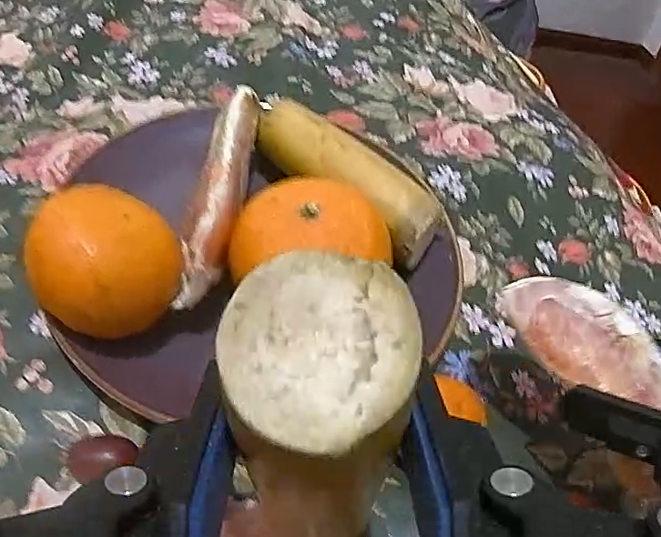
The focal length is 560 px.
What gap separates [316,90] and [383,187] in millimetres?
159

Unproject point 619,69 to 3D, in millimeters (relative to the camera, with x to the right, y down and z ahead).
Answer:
(1204, -805, 1995)

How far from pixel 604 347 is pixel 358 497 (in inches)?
5.18

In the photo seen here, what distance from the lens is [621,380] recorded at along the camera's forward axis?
0.188 m

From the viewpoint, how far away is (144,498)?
7.3 cm

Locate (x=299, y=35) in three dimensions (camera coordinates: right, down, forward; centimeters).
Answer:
(-2.5, -18.6, 42.2)

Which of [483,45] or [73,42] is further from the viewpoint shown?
[483,45]

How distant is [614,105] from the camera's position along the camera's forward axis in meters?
1.768

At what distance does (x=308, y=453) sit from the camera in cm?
7.9

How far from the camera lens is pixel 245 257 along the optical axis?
21.2 centimetres

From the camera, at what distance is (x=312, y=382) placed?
83 millimetres

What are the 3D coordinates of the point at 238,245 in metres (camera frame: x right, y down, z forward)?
(-0.035, -0.009, 0.214)

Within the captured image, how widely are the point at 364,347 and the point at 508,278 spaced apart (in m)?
0.215

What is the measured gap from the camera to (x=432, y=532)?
0.077 m

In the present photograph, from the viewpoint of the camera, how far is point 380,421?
0.081 meters

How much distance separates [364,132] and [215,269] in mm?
184

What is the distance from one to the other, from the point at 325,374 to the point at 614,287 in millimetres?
291

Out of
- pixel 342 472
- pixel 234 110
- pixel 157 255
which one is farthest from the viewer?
pixel 234 110

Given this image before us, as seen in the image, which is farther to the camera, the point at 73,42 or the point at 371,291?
the point at 73,42

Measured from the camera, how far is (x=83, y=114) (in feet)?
1.101

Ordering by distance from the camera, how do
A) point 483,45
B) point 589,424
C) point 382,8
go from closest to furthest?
point 589,424, point 382,8, point 483,45

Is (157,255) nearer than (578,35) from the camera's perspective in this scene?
Yes

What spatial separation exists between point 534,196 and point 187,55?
0.892 ft
